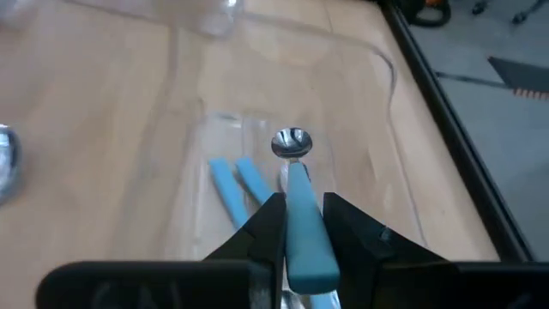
[INFO] the blue spoon at (302,225) vs the spot at pixel (180,184) closest: The blue spoon at (302,225)
[INFO] distance from camera to the spot at pixel (509,39): 2.621 metres
[INFO] the blue spoon at (302,225) → the spot at pixel (61,221) length: 0.200 metres
[INFO] depth reading for the spot at pixel (250,15): 0.407 metres
[INFO] closer to viewer the spot at pixel (493,34) vs the spot at pixel (117,99): The spot at pixel (117,99)
[INFO] the spot at pixel (61,221) depth (from camera): 0.199 metres
[INFO] the spot at pixel (471,215) z-depth: 0.288 metres
